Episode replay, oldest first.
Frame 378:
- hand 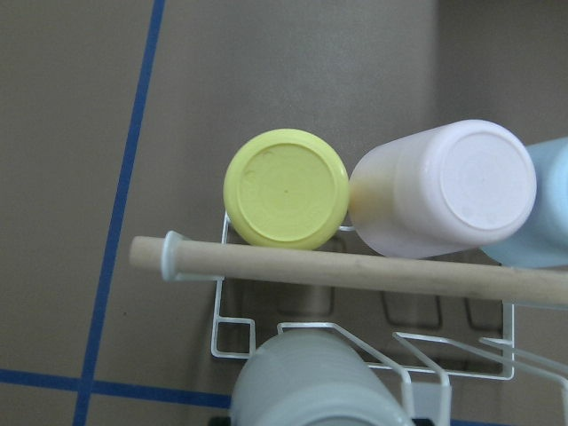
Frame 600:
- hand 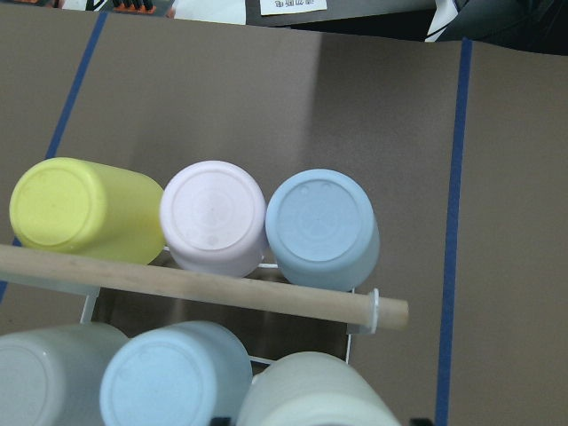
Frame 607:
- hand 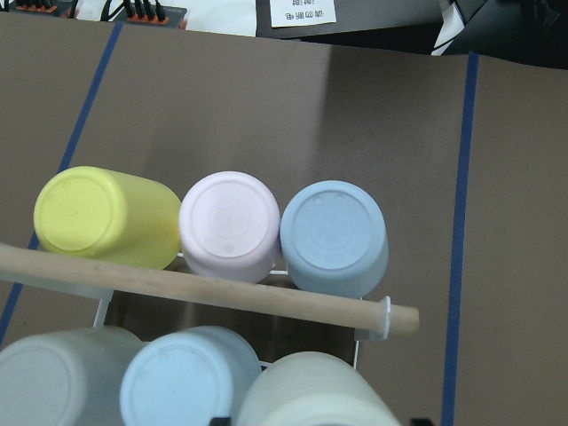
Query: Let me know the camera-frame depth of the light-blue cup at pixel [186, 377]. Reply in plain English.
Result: The camera is 0.207 m from the light-blue cup at pixel [186, 377].
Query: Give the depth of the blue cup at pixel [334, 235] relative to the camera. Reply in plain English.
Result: Maybe 0.223 m.
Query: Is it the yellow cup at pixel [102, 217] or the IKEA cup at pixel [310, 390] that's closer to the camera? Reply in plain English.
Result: The closer one is the IKEA cup.
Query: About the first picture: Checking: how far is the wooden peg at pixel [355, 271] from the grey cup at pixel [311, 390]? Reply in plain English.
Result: Looks like 0.053 m.
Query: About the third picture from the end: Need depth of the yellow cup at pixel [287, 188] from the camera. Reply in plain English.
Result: The depth is 0.183 m.
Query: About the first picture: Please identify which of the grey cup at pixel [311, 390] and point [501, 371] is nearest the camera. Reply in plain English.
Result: The grey cup at pixel [311, 390] is closer.
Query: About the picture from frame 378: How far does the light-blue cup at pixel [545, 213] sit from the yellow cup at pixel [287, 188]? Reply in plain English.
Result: 0.120 m or so.
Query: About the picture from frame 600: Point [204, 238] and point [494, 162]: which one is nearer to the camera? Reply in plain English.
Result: Point [204, 238] is the nearer one.
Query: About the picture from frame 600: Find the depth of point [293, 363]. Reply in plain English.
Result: Point [293, 363] sits about 0.186 m away.
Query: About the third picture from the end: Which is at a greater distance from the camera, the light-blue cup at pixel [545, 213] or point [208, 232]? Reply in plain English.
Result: Point [208, 232] is farther.
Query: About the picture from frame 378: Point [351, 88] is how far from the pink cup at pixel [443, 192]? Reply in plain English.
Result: I'd say 0.207 m.
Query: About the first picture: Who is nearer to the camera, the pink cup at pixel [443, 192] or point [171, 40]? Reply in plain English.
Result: The pink cup at pixel [443, 192] is closer.
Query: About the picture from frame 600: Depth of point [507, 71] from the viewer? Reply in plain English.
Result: Its depth is about 0.414 m.
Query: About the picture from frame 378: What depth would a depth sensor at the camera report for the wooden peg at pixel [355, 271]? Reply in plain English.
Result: Estimated at 0.161 m.
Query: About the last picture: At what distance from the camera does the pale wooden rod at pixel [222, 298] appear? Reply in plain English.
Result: Roughly 0.202 m from the viewpoint.
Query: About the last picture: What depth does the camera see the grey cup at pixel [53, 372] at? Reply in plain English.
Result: Close to 0.211 m.
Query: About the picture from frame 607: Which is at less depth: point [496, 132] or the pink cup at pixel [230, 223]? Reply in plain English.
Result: The closer one is the pink cup at pixel [230, 223].
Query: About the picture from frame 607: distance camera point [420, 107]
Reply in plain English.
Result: 0.423 m, roughly.
